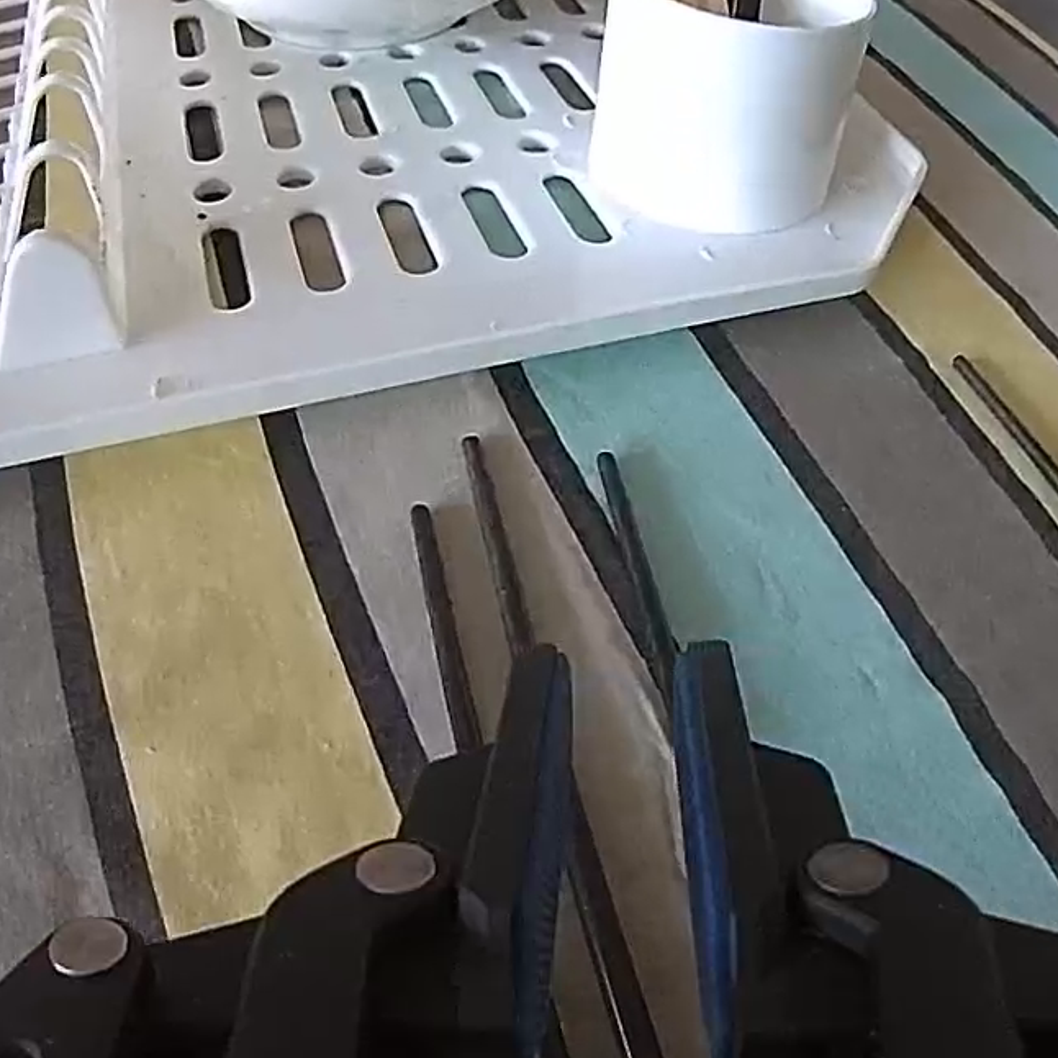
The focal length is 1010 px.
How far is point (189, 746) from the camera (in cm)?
15.6
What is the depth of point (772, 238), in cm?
26.0
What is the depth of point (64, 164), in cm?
19.8
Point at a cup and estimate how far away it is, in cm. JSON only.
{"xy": [721, 120], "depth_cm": 23.6}
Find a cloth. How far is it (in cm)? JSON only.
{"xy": [184, 711], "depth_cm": 15.9}
